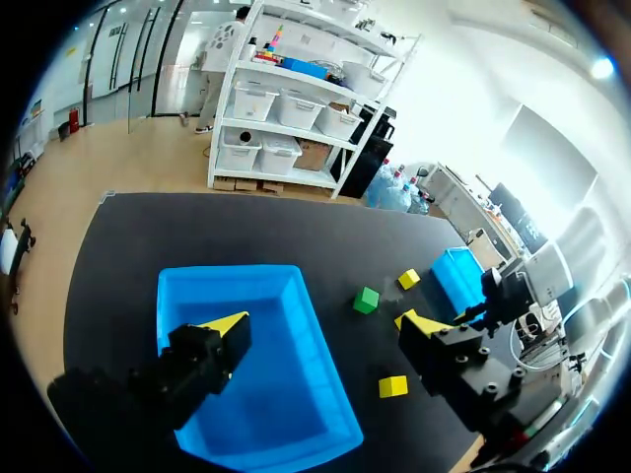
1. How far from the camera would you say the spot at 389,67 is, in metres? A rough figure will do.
1.21 metres
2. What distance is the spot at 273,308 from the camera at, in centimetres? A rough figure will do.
27 centimetres
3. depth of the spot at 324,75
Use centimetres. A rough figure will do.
105 centimetres
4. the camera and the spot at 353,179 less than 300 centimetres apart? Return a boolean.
true
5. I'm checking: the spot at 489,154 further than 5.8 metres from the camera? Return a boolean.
false
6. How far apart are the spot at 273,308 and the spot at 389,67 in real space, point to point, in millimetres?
1898 millimetres
